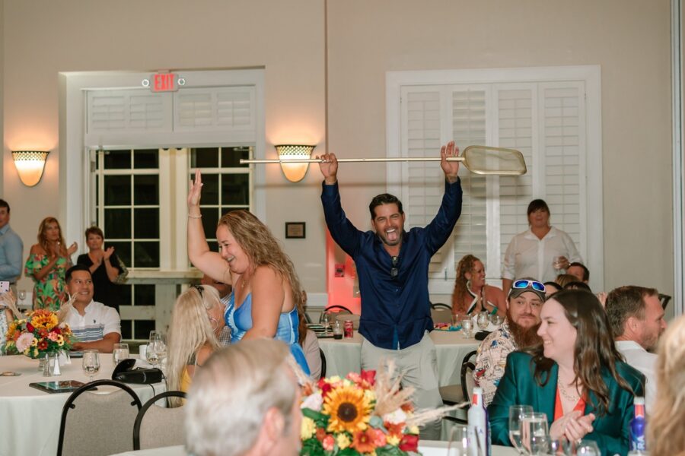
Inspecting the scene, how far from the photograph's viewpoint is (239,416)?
1.64 metres

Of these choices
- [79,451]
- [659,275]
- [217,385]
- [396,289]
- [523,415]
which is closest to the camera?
[217,385]

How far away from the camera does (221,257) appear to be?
4.10 metres

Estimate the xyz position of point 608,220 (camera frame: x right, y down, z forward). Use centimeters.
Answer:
(282, -8, 870)

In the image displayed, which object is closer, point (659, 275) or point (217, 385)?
point (217, 385)

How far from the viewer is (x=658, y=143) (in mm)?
8641

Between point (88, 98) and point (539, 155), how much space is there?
5.16 metres

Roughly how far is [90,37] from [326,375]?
17.2 ft

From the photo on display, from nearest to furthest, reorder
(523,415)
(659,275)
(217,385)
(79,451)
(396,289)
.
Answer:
(217,385) < (523,415) < (79,451) < (396,289) < (659,275)

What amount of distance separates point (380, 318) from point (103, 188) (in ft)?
27.5

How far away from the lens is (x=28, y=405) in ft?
13.5

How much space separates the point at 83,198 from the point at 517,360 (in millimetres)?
7201

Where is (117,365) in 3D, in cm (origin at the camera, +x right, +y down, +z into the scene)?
(-123, 76, 450)

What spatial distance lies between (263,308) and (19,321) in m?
1.98

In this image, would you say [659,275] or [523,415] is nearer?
[523,415]

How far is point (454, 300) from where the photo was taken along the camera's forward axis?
24.8 ft

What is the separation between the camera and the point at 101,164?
12.5 meters

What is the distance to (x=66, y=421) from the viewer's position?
12.8ft

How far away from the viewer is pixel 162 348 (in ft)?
16.2

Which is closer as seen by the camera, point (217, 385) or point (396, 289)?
point (217, 385)

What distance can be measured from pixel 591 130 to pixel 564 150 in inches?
13.5

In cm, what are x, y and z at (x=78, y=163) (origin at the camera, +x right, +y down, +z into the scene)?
(-305, -75, 948)

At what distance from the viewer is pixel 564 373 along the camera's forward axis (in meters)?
3.29
